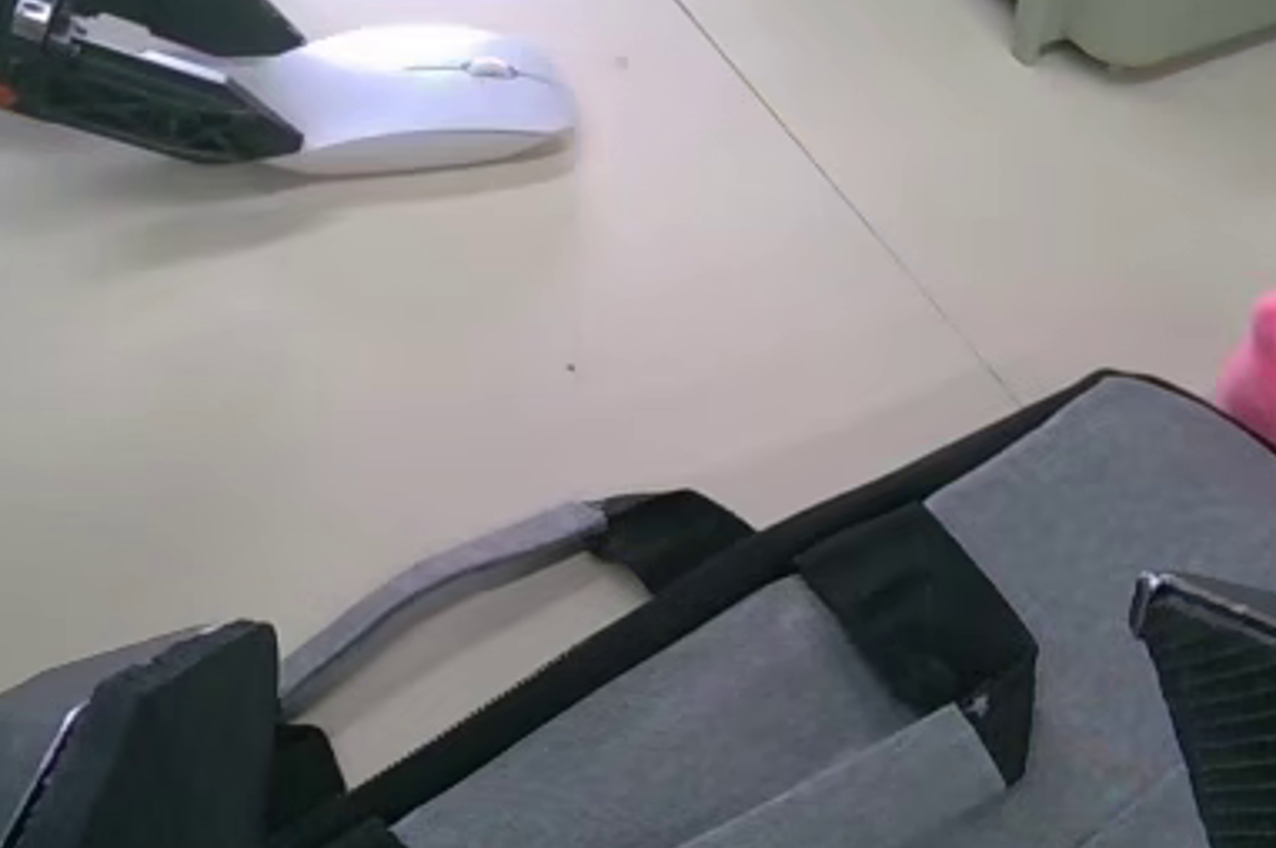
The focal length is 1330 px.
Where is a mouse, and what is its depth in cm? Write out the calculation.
Pixel: (385, 101)
Endpoints: (276, 110), (558, 82)
Size in the image = sqrt((558 - 276)**2 + (110 - 82)**2) = 283 px
Real size ~ 9.6 cm
Depth = focal length * real size / size in the image = 1330 * 9.6 / 283 = 45.1 cm
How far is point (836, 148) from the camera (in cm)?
46.4
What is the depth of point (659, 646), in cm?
27.7
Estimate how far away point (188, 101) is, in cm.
39.9
